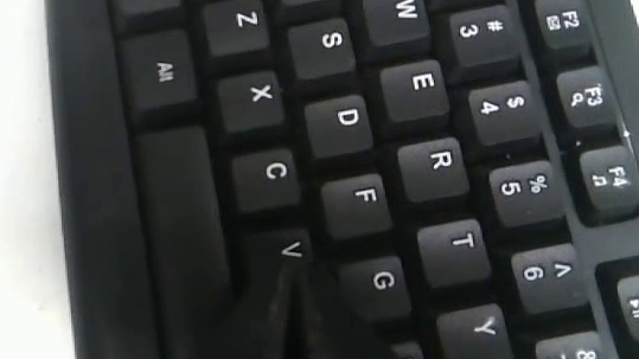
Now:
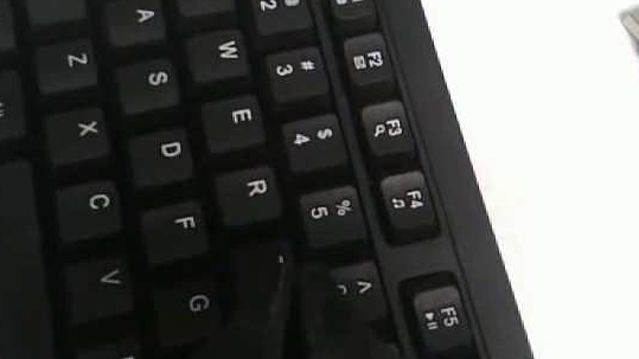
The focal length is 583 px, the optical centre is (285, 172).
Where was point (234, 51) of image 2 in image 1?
[412, 10]
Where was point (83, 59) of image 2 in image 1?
[253, 19]
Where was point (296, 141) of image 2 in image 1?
[484, 110]
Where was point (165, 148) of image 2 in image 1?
[342, 116]
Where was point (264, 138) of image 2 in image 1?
[448, 106]
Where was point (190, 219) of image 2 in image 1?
[371, 192]
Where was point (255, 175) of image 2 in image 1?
[439, 147]
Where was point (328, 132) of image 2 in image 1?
[520, 100]
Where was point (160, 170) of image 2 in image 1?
[338, 139]
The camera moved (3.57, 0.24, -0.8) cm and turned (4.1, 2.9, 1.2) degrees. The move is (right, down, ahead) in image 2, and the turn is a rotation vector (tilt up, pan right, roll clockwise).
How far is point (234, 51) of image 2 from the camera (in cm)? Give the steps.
In image 1: (412, 10)
Lens distortion: small
Corrected for the turn = (412, 10) rotated by (-4.1, -2.9, -1.2) degrees = (377, 53)
Shift in x = 377 − 234 = 143 px
Pixels from centre = 377 − 285 = 92 px
Depth = (focal length × move right − pixels from centre × move ahead) ÷ shift = (583 × 3.57 − 92 × (-0.8)) ÷ 143 = (2081.31 − (-73.6)) ÷ 143 = 2154.91 ÷ 143 = 15.1 cm
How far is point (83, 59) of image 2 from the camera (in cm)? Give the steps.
In image 1: (253, 19)
Lens distortion: small
Corrected for the turn = (253, 19) rotated by (-4.1, -2.9, -1.2) degrees = (221, 63)
Shift in x = 221 − 83 = 138 px
Pixels from centre = 221 − 285 = -64 px
Depth = (focal length × move right − pixels from centre × move ahead) ÷ shift = (583 × 3.57 − (-64) × (-0.8)) ÷ 138 = (2081.31 − 51.2) ÷ 138 = 2030.11 ÷ 138 = 14.7 cm
